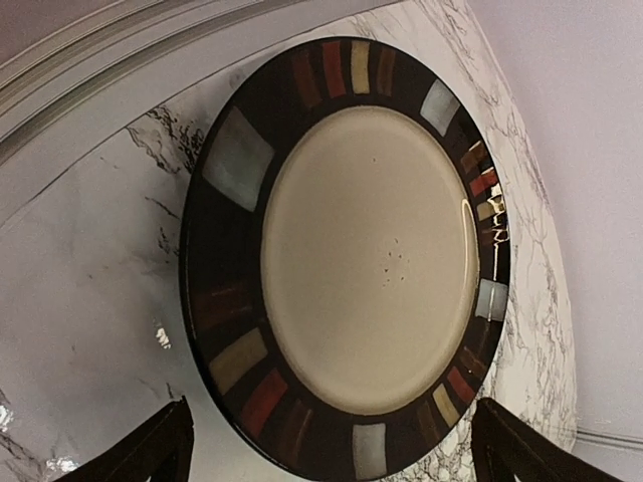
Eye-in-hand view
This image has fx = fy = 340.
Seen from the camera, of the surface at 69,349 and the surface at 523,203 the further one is the surface at 523,203.
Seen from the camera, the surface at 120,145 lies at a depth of 103 mm.
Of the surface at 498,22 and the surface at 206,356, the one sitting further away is the surface at 498,22.
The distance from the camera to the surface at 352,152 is 154 mm.
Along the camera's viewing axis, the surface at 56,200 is 90 mm out.
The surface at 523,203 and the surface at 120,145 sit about 362 mm from each other.
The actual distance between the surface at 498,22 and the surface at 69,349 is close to 460 mm.
